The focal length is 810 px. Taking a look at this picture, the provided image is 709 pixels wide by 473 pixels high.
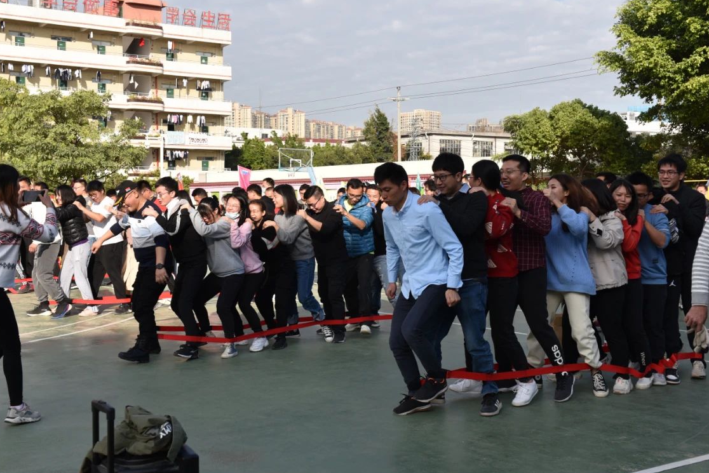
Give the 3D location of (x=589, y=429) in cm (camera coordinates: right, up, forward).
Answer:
(163, -134, 565)

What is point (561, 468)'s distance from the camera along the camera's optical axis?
4833 mm

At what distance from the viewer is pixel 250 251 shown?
8.68 m

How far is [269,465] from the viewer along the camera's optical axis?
16.1 feet

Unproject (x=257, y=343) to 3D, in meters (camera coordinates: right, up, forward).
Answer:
(-1.05, -1.17, 8.76)

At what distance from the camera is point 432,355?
599 centimetres

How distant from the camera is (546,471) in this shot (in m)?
4.79

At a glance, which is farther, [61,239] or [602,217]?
[61,239]

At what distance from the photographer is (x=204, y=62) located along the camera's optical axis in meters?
70.6

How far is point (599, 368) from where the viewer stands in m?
6.60

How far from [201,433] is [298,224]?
3.88 metres

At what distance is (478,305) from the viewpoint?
605 centimetres

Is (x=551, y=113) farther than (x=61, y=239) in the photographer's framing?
Yes

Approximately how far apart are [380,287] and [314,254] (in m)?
1.23

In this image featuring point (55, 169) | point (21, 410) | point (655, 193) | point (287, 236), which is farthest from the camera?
point (55, 169)

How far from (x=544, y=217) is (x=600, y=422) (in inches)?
60.6

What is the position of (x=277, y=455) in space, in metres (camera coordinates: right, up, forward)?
(-0.49, -1.39, 5.11)

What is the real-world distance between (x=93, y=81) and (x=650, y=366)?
207ft

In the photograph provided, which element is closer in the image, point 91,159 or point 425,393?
point 425,393

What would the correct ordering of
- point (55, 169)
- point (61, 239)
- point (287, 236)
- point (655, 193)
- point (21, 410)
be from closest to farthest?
point (21, 410), point (655, 193), point (287, 236), point (61, 239), point (55, 169)

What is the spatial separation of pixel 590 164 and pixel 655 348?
39.6 meters

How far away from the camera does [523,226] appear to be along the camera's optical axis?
6.32 meters

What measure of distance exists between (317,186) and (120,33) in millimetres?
60503
